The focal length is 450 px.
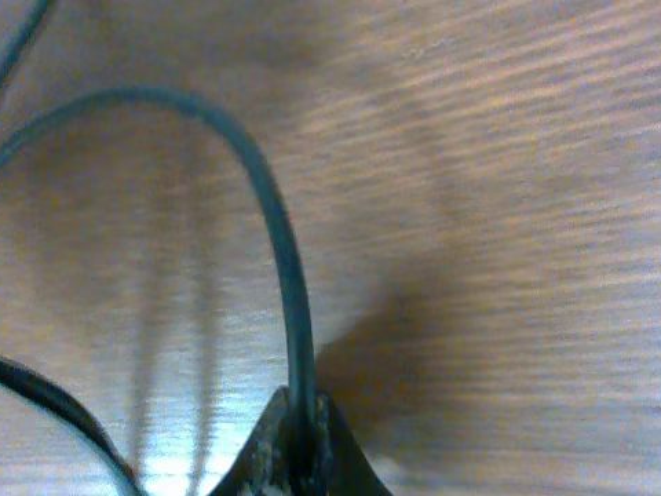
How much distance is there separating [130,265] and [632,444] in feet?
0.38

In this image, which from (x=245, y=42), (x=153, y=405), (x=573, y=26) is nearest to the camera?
(x=573, y=26)

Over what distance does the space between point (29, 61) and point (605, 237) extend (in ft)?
0.50

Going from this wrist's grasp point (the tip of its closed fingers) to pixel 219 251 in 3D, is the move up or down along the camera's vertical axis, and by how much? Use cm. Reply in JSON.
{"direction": "up", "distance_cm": 3.4}

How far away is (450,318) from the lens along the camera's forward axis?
0.09 meters

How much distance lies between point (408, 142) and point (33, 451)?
0.15m

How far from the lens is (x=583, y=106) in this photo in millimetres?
76

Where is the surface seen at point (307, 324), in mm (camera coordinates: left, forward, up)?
(5, 96, -16)

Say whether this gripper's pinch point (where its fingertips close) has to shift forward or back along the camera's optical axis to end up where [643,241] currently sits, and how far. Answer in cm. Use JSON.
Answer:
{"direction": "back", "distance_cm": 2.0}

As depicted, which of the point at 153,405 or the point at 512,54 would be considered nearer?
the point at 512,54

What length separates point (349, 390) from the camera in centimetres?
9.6

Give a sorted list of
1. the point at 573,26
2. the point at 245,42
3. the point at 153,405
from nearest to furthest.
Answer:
the point at 573,26, the point at 245,42, the point at 153,405

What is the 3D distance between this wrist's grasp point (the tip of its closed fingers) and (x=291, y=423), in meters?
0.02

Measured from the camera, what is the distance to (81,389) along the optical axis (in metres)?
0.13

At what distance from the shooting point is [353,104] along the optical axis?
0.297 feet

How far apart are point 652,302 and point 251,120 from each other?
8.3cm

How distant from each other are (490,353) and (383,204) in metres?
0.04

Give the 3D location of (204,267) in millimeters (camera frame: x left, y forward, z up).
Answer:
(31, 108, -5)

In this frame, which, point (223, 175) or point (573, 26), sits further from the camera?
point (223, 175)

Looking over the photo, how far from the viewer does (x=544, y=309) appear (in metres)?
0.08

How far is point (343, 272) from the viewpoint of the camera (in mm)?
95

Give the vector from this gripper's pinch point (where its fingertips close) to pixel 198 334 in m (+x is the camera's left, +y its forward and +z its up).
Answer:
(0.028, 0.015, 0.013)

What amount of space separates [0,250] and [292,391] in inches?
4.47

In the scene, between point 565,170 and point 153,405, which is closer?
point 565,170

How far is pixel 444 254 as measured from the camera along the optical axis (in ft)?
0.28

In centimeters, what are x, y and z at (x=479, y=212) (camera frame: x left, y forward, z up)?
(-2.7, 8.4, 0.6)

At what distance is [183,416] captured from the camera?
0.376 ft
